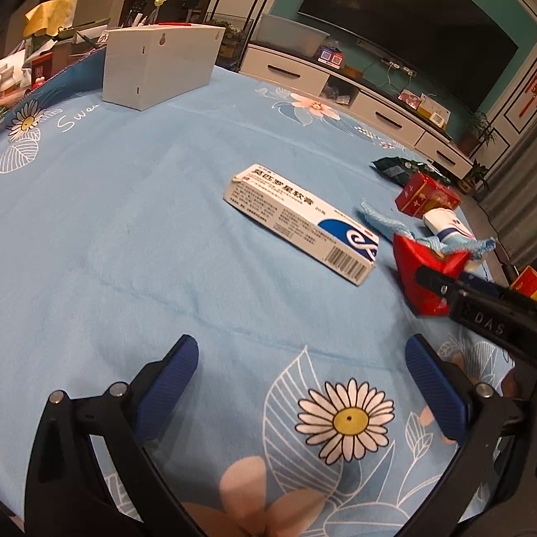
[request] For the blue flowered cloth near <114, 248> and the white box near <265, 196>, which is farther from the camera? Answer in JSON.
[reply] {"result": "white box"}
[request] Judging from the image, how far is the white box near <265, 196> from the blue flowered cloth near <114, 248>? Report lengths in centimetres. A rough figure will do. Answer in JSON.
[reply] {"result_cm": 12}
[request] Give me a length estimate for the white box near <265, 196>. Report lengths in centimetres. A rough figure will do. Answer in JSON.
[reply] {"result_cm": 13}
